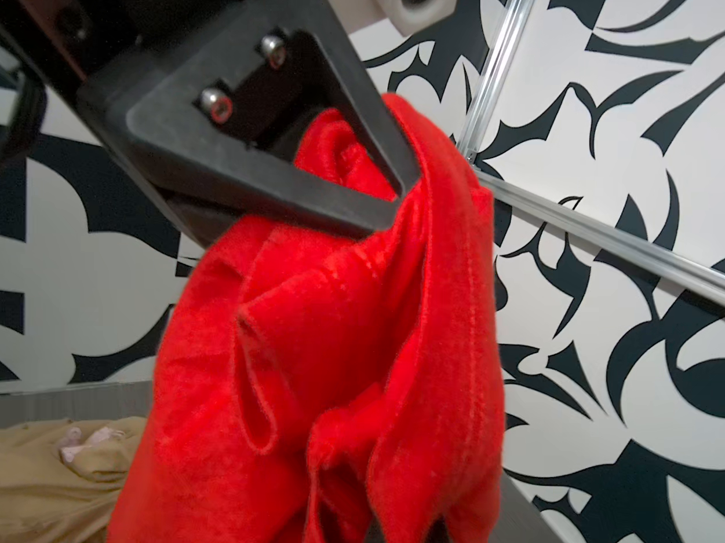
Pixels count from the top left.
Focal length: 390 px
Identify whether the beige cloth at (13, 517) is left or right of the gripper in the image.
left
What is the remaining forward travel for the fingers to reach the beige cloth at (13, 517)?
125 mm
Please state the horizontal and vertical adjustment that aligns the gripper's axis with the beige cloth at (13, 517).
left: 288 mm, down: 182 mm
